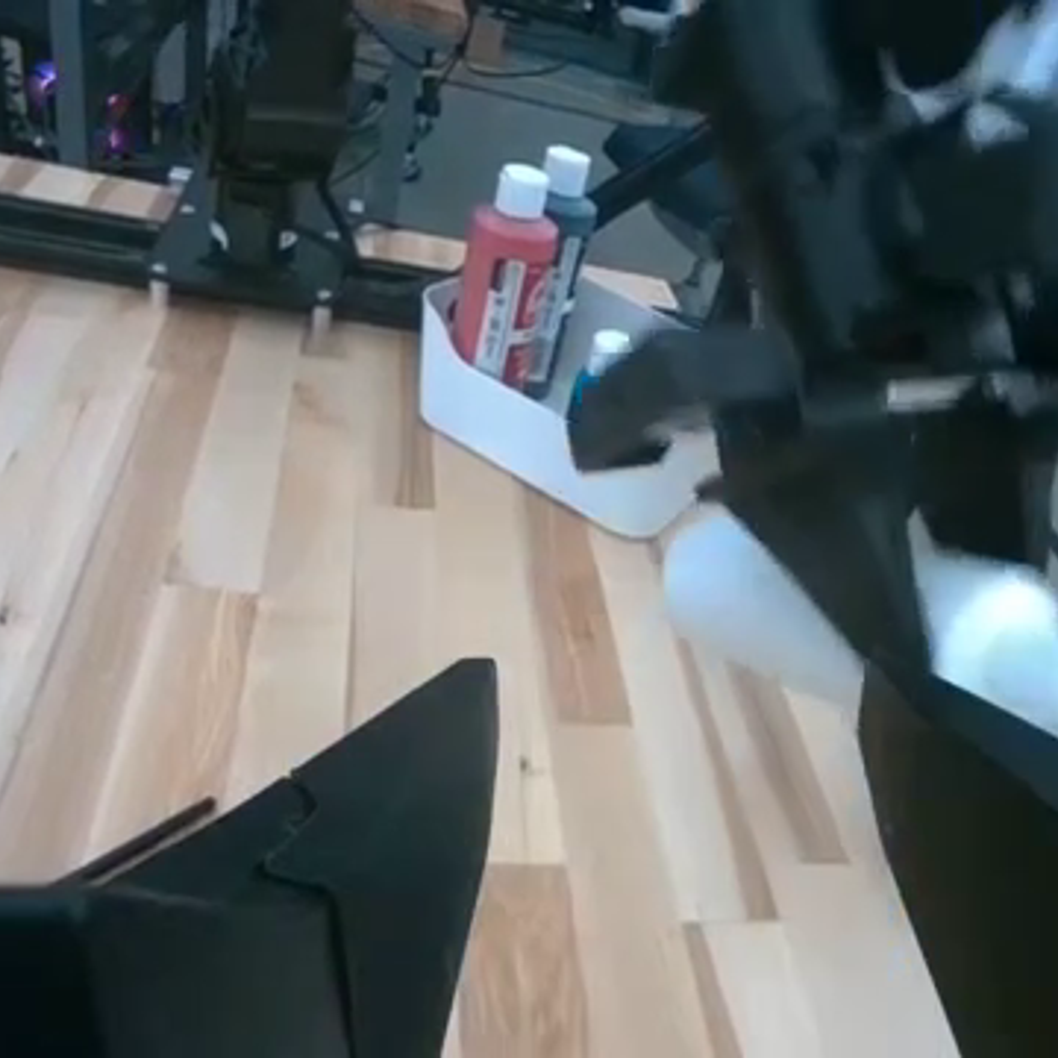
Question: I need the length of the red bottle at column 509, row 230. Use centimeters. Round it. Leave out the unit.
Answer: 12

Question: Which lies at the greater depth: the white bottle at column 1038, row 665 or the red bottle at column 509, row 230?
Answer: red bottle

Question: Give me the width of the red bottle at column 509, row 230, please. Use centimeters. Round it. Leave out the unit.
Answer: 5

